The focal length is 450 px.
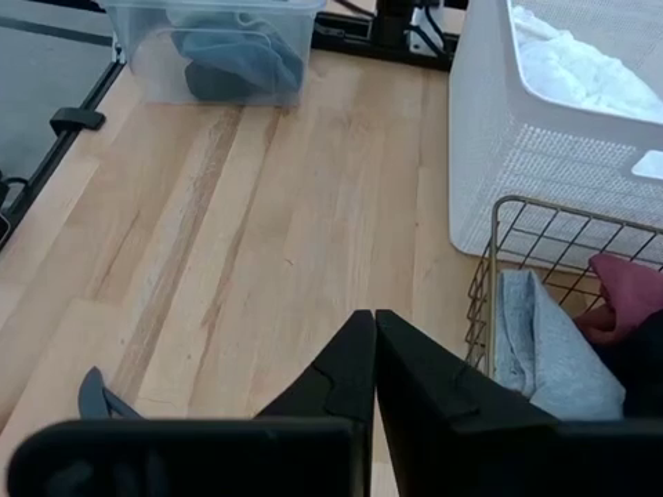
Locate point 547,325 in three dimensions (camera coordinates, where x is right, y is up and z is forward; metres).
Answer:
(0.189, -0.067, 0.392)

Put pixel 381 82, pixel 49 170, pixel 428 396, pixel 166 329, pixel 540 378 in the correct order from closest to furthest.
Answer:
1. pixel 428 396
2. pixel 540 378
3. pixel 166 329
4. pixel 49 170
5. pixel 381 82

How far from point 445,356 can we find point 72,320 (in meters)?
0.431

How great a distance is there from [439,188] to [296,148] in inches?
7.43

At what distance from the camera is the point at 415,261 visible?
49.3 cm

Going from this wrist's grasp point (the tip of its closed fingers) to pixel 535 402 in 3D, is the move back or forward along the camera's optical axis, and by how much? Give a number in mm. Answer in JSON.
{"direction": "forward", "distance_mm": 254}

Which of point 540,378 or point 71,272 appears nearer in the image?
point 540,378

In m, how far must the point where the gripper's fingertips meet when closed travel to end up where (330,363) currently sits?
0.036

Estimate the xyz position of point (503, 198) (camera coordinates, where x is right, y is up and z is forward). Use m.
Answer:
(0.148, 0.043, 0.386)

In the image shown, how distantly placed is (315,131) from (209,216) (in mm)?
191

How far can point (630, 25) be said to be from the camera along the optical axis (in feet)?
1.963

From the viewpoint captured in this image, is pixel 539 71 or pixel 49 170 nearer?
pixel 539 71

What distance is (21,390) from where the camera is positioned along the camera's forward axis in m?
0.377

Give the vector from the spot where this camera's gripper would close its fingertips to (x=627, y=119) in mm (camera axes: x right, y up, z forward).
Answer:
(197, 109, 202)

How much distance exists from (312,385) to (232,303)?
39.0cm

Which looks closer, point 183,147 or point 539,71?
point 539,71

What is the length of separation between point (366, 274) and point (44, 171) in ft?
1.281

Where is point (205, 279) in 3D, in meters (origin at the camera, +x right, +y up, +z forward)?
(-0.129, -0.032, 0.454)

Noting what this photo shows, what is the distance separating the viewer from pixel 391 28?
0.677m

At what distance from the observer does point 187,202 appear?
0.507m

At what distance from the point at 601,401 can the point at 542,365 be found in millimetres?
52

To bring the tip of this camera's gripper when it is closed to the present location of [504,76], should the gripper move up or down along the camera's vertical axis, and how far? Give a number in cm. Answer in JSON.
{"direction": "up", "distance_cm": 15.9}

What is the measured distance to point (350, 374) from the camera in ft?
0.232

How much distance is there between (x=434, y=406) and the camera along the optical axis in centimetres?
6.2

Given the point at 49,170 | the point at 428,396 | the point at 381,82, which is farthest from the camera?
the point at 381,82

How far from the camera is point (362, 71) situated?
0.682 meters

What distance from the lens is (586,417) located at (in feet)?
1.169
